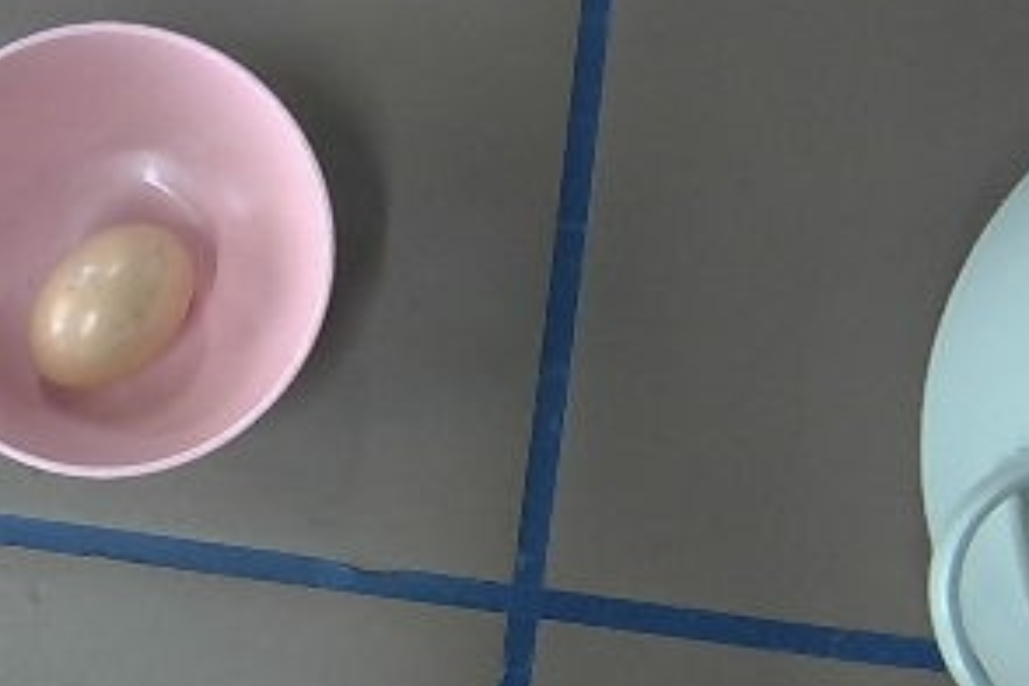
Input: Does the egg at (113, 302) appear somewhere other than left of the photo's centre?
[A] no
[B] yes
Output: [A]
Input: Would turning the camera left reduce the error in centring the small pink bowl at (106, 124)?
[A] yes
[B] no
Output: [A]
